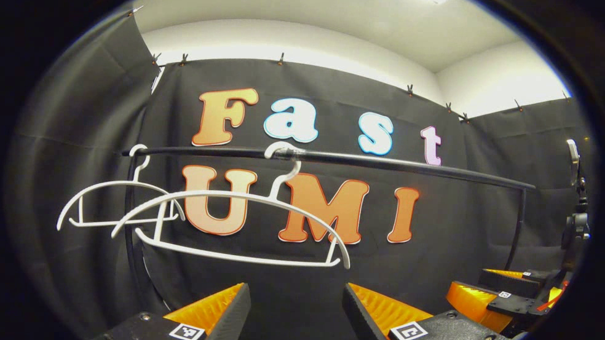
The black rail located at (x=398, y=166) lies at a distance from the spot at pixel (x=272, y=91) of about 78 centimeters.
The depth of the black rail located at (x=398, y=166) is 25 centimeters.
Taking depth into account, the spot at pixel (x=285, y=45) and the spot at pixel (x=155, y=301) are 175 centimeters apart.
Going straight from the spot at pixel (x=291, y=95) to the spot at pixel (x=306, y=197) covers 53 centimeters.
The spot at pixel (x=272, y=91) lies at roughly 85 centimeters from the camera.
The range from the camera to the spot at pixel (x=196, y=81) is 81 centimeters.
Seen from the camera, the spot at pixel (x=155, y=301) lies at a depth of 56 centimeters.
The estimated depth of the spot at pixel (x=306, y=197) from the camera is 76 centimeters.
